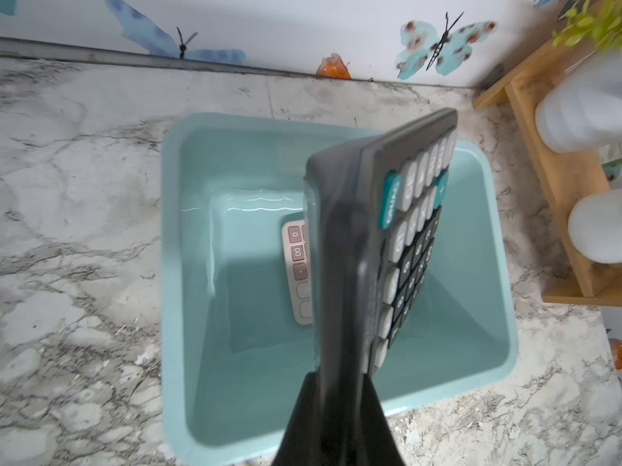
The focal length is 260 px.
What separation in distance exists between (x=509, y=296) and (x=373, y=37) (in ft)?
1.12

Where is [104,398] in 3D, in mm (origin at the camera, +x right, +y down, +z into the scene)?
(-198, 150, 269)

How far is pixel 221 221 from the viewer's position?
0.31 meters

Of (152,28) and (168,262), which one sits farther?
(152,28)

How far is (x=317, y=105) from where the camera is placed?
38.2cm

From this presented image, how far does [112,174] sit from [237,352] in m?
0.23

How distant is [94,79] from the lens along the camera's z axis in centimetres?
31.5

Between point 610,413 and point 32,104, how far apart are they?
3.209 ft

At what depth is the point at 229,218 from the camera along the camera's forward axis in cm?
31.8

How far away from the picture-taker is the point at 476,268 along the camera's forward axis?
0.880 feet

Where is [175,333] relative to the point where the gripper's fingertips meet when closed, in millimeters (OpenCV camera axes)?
(-94, 8, 79)

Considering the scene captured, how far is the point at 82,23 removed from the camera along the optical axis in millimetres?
300

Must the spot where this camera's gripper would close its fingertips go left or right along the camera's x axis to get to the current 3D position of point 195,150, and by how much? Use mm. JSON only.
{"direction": "left", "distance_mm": 92}

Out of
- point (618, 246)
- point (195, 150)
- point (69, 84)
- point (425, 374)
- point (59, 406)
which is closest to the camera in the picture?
point (195, 150)

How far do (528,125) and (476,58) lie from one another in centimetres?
12.9

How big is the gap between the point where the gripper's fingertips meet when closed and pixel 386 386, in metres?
0.15

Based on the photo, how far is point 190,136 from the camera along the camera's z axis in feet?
0.61

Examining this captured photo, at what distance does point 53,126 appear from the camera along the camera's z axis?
0.30 m

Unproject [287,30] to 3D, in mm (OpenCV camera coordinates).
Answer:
(-27, -232, 327)

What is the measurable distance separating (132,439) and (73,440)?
0.05 metres

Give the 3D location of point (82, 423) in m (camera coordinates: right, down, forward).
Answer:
(-0.212, 0.167, 0.262)

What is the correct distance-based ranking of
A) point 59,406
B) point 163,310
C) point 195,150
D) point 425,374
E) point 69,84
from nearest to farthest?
point 163,310 < point 195,150 < point 425,374 < point 59,406 < point 69,84

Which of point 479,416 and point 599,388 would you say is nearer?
point 479,416

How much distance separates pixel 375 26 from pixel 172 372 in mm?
405

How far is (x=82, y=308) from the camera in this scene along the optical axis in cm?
27.7

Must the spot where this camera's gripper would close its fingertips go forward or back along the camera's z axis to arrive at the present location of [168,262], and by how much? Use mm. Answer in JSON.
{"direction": "forward", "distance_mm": 86}
